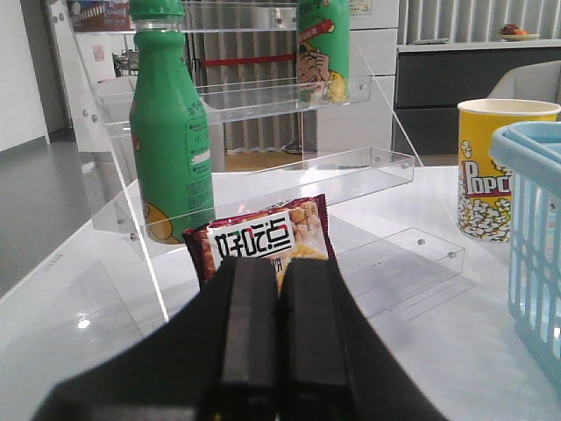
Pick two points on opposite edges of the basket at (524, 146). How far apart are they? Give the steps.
Physical size ≈ 19.9 cm
Edge pixels: (525, 122), (525, 344)
Size in the image = 344 - 122 = 222 px
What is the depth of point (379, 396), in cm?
6.5
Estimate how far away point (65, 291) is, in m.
0.502
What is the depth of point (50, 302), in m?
0.483
